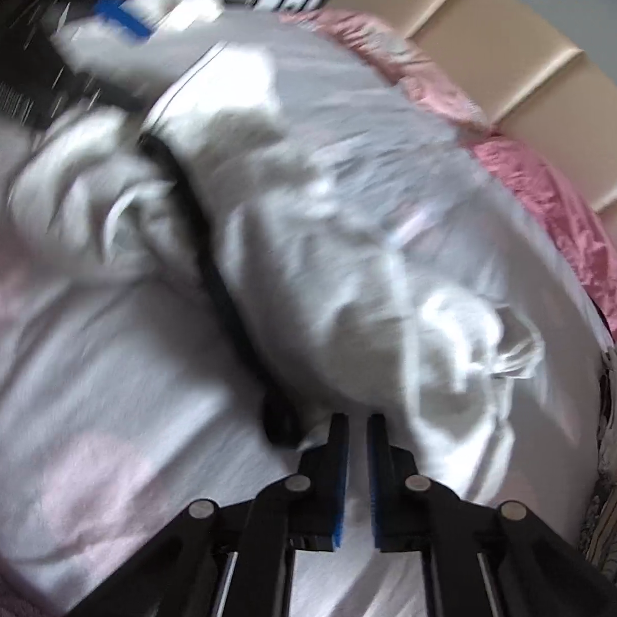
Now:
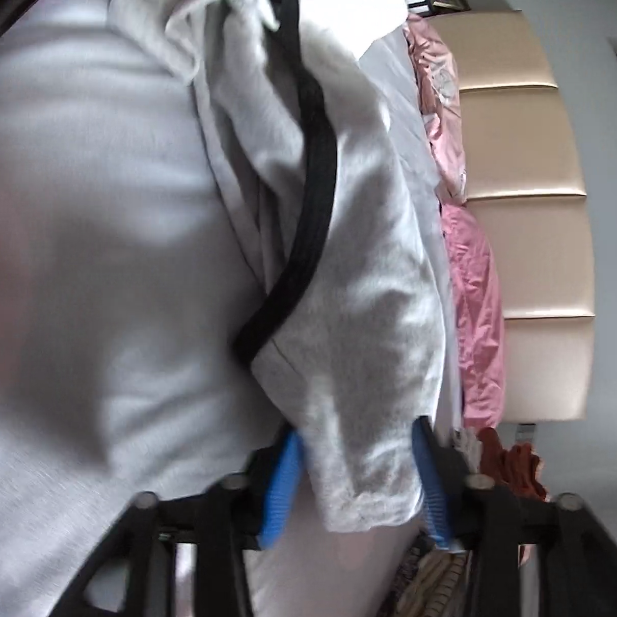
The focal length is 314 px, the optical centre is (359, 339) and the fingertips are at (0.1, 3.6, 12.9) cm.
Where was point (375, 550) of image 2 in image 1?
[541, 495]
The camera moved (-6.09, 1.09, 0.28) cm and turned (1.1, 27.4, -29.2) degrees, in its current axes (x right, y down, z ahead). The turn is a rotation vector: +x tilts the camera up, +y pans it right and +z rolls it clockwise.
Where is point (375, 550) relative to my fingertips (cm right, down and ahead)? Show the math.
In image 1: (541, 495)
Lens distortion: too large to triangulate
Depth by eye ~ 24.8 cm
Right of the camera ~ 1.5 cm
Down from the camera ~ 19.9 cm
Offset = (right, down, depth) - fingertips = (1.5, 19.9, 24.8) - (0.1, 3.6, 12.9) = (1.4, 16.3, 11.9) cm
If I closed now, would that point be between the fingertips? no
